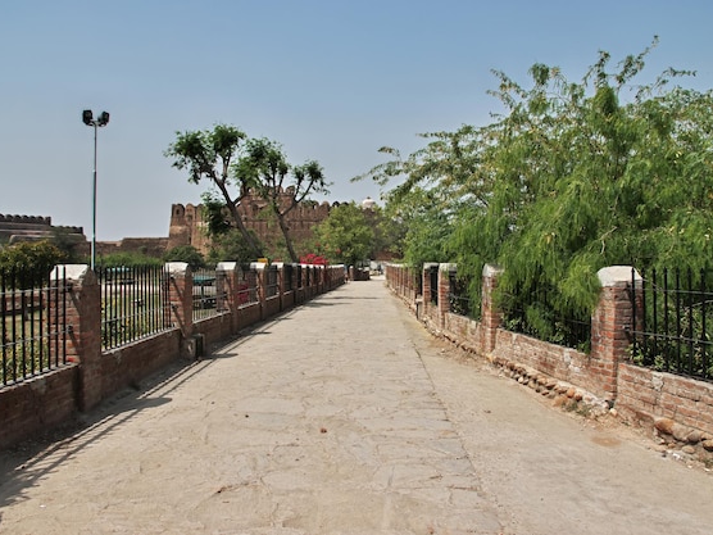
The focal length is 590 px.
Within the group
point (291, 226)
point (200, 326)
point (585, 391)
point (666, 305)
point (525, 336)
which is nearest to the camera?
point (666, 305)

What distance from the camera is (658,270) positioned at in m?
6.66

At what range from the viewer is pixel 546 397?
25.4 ft

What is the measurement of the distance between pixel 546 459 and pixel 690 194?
3.99 meters

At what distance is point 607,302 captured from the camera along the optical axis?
6532 mm

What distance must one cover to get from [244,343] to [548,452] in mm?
8322

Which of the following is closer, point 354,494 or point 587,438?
point 354,494

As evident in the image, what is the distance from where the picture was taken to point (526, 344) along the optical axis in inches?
340

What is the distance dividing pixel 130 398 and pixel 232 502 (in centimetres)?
378

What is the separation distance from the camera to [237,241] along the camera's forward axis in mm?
47756

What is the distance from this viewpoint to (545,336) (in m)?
8.26

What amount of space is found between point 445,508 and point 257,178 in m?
23.2

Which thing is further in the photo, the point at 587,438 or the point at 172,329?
the point at 172,329

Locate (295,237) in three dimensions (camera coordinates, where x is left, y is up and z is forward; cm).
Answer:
(745, 360, 7199)

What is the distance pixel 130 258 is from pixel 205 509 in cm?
5591

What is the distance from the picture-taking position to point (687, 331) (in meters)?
6.28

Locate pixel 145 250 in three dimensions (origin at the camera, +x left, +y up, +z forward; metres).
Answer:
(26.38, 2.08, 73.31)

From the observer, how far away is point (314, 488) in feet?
14.8

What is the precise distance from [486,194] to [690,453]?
10.0 m

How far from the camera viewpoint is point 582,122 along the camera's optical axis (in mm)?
8920

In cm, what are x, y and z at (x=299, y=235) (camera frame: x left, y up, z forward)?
(701, 393, 7231)

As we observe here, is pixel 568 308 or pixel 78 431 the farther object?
pixel 568 308

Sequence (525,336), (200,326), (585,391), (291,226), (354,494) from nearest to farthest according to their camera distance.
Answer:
(354,494) → (585,391) → (525,336) → (200,326) → (291,226)
